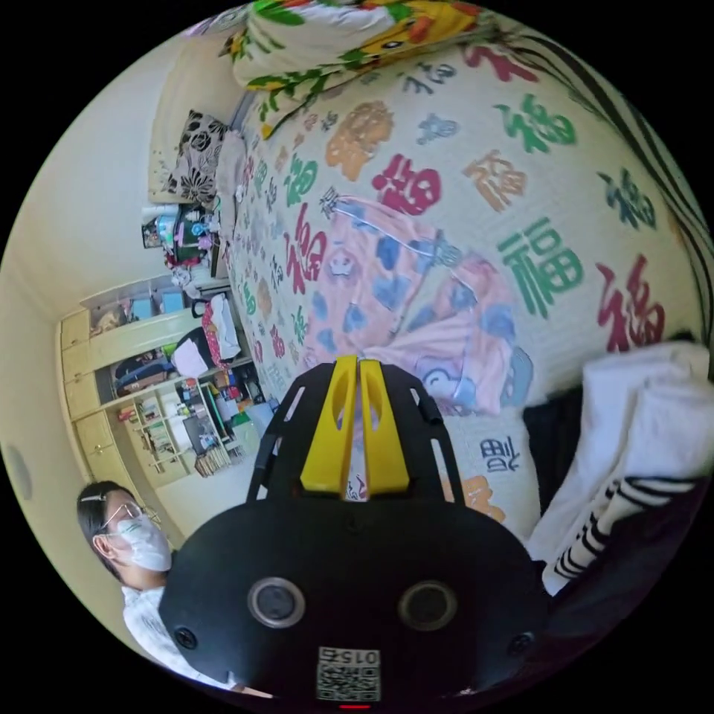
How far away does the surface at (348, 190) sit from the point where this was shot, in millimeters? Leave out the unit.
290
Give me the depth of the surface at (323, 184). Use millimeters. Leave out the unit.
326
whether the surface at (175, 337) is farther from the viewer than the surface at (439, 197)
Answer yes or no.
Yes
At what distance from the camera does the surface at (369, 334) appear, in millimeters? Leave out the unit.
350
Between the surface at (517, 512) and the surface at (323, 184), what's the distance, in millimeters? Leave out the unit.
688
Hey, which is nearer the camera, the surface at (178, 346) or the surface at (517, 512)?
surface at (517, 512)
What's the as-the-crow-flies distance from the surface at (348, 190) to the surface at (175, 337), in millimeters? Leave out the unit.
2491
